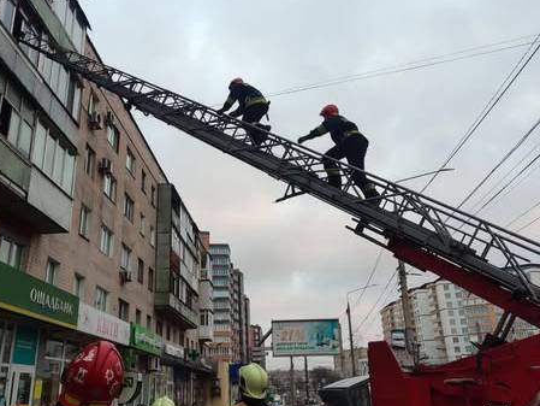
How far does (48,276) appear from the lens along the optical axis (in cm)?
1490

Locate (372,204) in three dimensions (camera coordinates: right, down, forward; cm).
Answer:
(184, 3, 812)

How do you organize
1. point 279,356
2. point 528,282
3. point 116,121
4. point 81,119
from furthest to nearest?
1. point 279,356
2. point 116,121
3. point 81,119
4. point 528,282

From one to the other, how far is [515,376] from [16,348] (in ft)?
40.4

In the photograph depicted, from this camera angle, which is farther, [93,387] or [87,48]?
[87,48]

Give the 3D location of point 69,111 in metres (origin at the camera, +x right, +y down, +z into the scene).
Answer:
(-7.03, -3.19, 15.49)

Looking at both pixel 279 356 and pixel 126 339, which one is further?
pixel 279 356

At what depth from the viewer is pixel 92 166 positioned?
63.6 ft

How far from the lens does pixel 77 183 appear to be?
1772 cm

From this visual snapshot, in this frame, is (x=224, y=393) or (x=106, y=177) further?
(x=224, y=393)

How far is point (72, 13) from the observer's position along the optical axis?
1707cm

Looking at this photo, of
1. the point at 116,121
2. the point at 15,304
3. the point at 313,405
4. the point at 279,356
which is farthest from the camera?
the point at 313,405

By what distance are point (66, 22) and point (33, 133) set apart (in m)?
5.84

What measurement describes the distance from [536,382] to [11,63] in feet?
43.5

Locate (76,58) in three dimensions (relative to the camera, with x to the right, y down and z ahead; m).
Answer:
(-6.95, -5.17, 15.95)

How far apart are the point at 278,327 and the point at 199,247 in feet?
36.4

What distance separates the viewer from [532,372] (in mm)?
5902

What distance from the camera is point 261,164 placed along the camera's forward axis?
9786 mm

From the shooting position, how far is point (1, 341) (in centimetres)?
1169

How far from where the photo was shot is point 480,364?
628 cm

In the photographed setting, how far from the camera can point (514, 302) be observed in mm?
6523

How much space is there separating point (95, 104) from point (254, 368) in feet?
65.2

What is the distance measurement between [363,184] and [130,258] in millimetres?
18056
